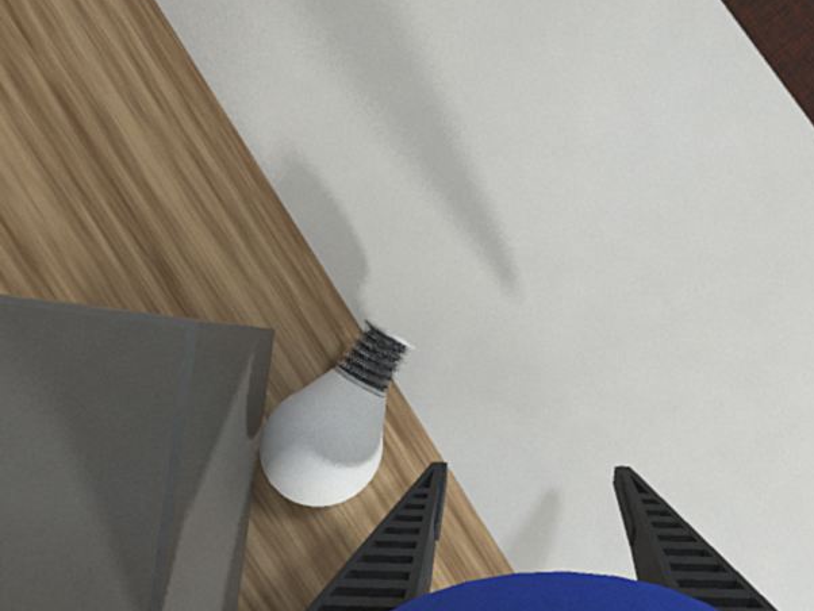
Quick one: fingertip distance to pixel x=110, y=58?

17.1 centimetres

What's the camera depth reading for the bulb?

15.4 centimetres

Say whether the block is less than 7.4 centimetres from the pincer tips.

No

Give me the side offset to the bulb, measured from the fingertips.

5.1 centimetres left

Tell me the along-axis distance from the gripper's tips to pixel x=775, y=504.

2.6 centimetres

how far ahead along the gripper direction is pixel x=598, y=175

6.2 centimetres

